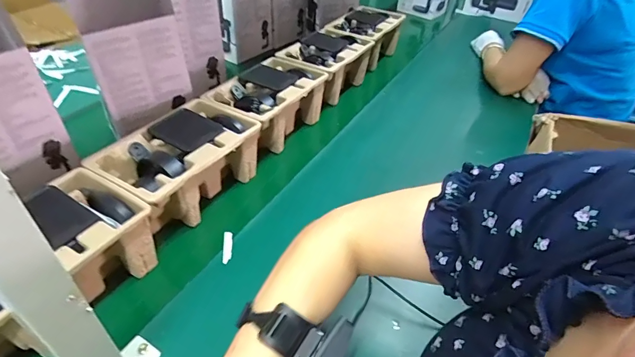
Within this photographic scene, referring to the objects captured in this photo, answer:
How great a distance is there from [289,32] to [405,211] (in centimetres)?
97.3

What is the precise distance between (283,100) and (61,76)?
0.619 meters

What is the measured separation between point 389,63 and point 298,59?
41.0cm

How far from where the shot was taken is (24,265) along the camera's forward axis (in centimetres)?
25.4

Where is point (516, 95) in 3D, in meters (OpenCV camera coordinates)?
(0.484, -0.203, 0.912)

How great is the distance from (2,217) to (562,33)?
3.220ft

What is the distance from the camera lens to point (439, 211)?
0.291 metres

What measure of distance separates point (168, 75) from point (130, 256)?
34.4cm

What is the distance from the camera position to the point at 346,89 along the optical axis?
0.957 m

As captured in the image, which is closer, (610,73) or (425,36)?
(610,73)

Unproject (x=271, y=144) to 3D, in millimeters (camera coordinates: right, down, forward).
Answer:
(-89, -65, 725)

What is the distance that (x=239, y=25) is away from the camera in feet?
3.295

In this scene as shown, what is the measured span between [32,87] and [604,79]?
1.118 metres

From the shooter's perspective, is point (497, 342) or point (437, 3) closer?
point (497, 342)

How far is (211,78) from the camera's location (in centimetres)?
87.3

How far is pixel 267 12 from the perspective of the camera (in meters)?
1.067

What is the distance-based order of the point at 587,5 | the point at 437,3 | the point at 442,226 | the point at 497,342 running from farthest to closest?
the point at 437,3
the point at 587,5
the point at 442,226
the point at 497,342

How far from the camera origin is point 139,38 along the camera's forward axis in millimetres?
606

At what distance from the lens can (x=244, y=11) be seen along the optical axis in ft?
3.256

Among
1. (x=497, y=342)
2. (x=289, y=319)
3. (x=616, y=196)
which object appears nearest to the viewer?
(x=616, y=196)

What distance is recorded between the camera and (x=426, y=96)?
2.939ft

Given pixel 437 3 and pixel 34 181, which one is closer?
pixel 34 181

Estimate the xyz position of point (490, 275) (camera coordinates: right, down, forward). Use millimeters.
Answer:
(120, 67, 259)
